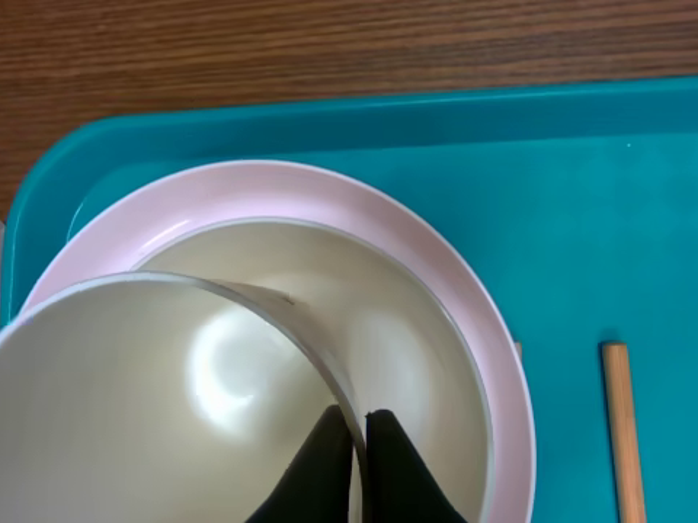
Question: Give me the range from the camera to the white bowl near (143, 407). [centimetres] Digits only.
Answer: 12.9

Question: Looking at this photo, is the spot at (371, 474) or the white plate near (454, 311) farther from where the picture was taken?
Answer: white plate near (454, 311)

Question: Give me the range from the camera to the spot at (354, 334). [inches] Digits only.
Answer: 6.4

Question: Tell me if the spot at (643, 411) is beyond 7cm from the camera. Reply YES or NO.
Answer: YES

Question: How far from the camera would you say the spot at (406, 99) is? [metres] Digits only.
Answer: 0.163

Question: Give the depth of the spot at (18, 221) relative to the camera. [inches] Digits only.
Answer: 7.2

